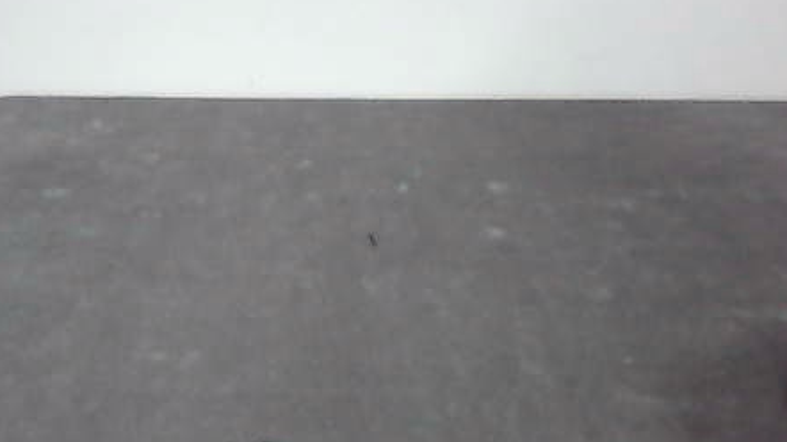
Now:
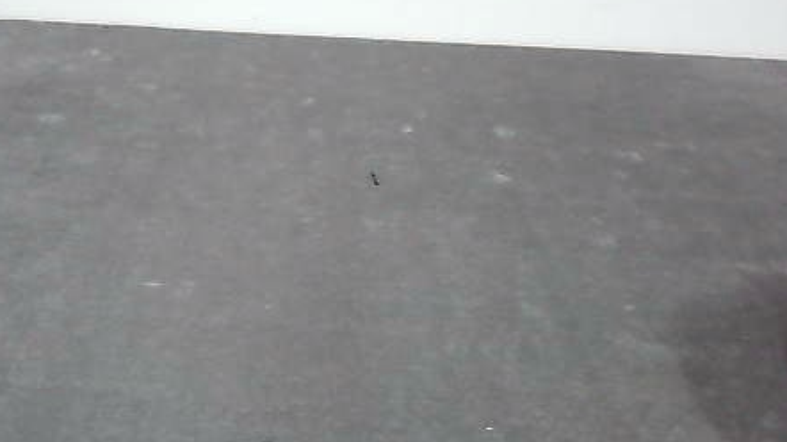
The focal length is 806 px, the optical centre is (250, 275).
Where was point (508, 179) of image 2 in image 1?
[503, 234]
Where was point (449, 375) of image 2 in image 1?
[451, 437]
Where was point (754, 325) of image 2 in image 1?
[751, 373]
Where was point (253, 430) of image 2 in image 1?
out of view
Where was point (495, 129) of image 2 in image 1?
[489, 184]
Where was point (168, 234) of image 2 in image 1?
[172, 305]
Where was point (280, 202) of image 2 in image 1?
[280, 267]
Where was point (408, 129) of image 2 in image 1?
[404, 188]
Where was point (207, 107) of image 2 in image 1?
[207, 175]
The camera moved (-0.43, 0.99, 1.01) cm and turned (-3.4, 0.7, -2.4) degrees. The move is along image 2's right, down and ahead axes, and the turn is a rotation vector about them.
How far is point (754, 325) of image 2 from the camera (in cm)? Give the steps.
Match in image 1: (751, 373)
Lens distortion: small
Without the rotation = (751, 373) rotated by (3.4, -0.7, 2.4) degrees = (731, 345)
Disparity in x = 731 - 754 = -23 px
Pixels from centre = 731 - 250 = 481 px
Depth = (focal length × move right - pixels from centre × move ahead) / disparity = (806 × (-0.43) - 481 × 1.01) / (-23) = (-346.58 - 485.81) / (-23) = -832.39 / (-23) = 36.2 cm
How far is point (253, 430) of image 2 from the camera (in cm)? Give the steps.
Match in image 1: out of view, so can't triangulate
Depth ≈ 29.4 cm
